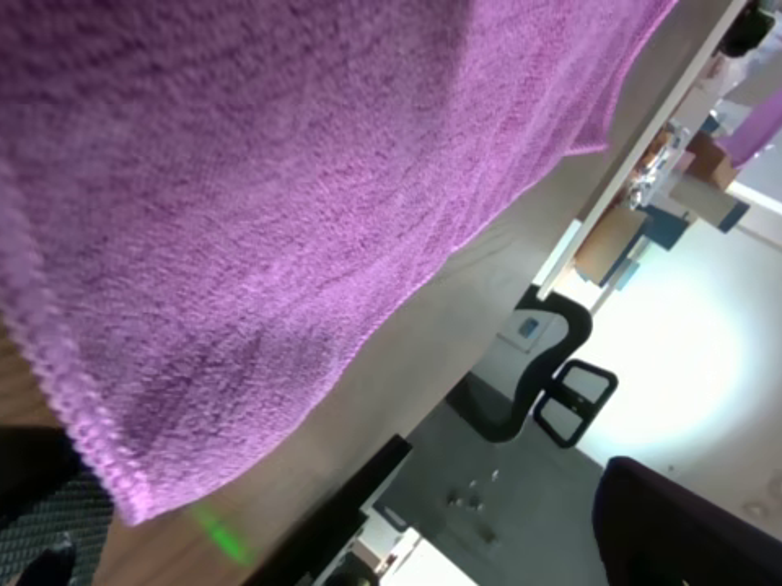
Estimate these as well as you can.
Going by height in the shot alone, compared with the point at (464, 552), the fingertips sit higher.
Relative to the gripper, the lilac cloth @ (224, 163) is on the left.
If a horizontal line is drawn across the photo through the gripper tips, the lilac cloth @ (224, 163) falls above it.
